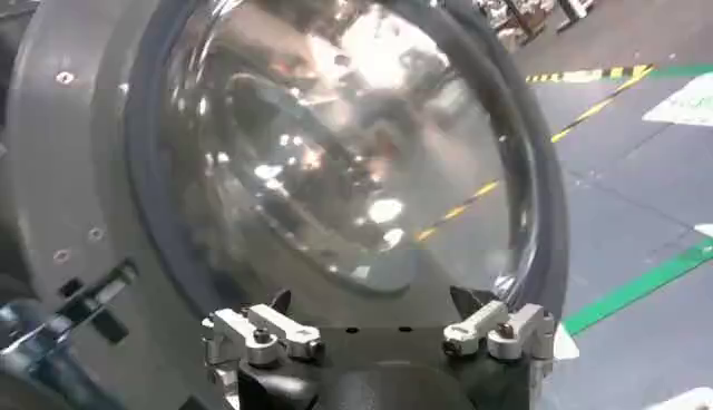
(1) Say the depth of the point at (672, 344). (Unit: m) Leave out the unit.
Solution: 0.567
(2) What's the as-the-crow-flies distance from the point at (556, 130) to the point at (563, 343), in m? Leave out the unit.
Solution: 1.360
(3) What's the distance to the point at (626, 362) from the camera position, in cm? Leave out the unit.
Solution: 58.7
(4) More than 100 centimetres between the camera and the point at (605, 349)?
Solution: No
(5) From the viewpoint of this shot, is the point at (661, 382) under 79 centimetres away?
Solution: Yes
